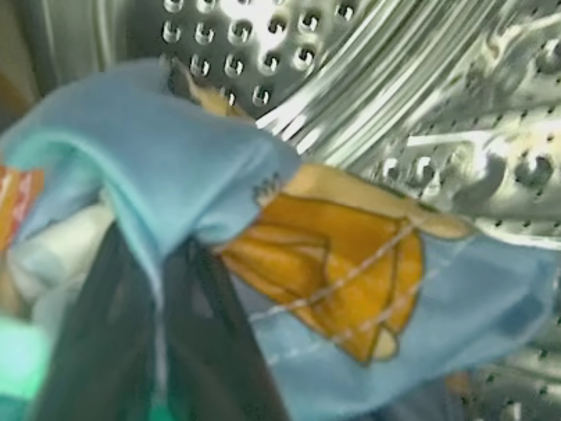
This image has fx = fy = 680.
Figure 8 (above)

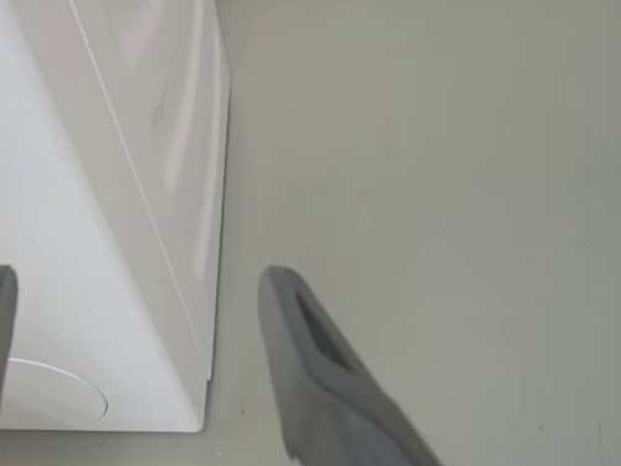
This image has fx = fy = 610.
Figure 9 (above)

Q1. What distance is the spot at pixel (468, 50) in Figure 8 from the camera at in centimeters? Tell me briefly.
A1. 30.7 centimeters from the camera.

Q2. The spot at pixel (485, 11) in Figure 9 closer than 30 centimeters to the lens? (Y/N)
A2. N

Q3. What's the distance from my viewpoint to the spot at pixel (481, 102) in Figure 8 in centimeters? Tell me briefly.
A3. Roughly 29.5 centimeters.

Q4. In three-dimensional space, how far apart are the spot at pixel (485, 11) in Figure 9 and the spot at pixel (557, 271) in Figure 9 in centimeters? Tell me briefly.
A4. It's about 32.1 centimeters.

